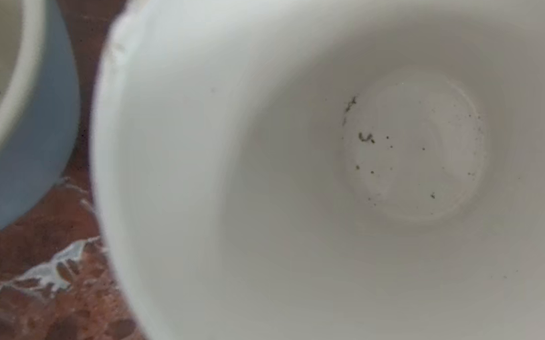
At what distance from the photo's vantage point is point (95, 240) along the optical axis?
0.618 ft

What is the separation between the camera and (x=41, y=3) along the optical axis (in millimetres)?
88

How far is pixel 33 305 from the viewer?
183 millimetres

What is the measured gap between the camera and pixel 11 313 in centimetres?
18.2

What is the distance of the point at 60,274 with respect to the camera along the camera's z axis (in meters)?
0.185

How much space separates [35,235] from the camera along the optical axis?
0.185 metres

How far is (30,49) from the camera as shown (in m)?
0.087

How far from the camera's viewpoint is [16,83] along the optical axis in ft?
0.285

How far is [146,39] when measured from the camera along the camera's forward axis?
0.064m
